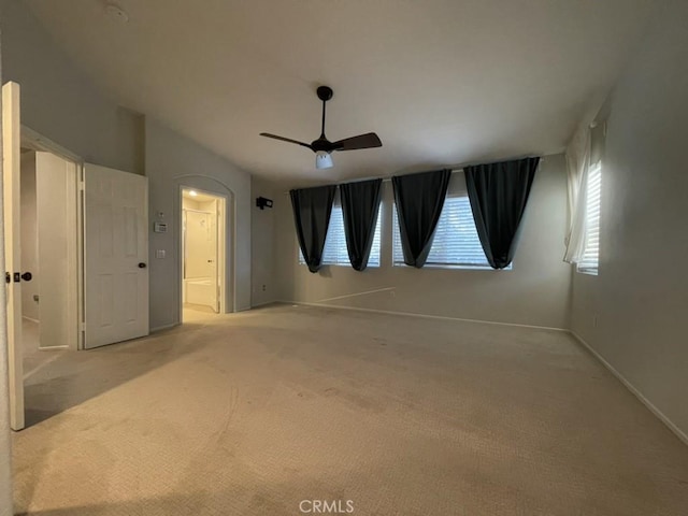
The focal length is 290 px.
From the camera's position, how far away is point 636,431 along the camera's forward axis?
1764 mm

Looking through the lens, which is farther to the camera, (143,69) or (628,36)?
(143,69)

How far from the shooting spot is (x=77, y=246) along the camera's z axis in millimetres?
3100

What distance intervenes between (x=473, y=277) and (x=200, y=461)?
4145 mm

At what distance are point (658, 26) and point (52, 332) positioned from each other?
6059 mm

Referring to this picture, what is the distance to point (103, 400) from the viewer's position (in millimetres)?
2061

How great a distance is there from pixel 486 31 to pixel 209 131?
3.48m

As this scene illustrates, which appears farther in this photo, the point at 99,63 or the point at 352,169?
the point at 352,169

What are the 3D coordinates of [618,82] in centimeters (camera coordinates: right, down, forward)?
(249, -159, 262)

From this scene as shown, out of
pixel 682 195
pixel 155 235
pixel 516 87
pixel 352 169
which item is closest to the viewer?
pixel 682 195

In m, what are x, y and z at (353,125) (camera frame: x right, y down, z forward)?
(0.11, -1.63, 3.55)

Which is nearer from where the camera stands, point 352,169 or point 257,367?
point 257,367

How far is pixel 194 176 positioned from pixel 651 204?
200 inches

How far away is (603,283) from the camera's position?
2.84m

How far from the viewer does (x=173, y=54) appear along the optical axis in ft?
9.05

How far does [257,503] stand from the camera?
1241 millimetres

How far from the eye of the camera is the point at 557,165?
157 inches

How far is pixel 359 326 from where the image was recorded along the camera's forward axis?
4207mm

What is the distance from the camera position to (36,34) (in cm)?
250

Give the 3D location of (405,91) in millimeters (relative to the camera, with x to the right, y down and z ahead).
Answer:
(629, -1690, 2945)

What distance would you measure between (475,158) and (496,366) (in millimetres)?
2887

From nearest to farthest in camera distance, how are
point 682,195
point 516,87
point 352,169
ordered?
1. point 682,195
2. point 516,87
3. point 352,169

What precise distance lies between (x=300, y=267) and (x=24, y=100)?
4295 mm
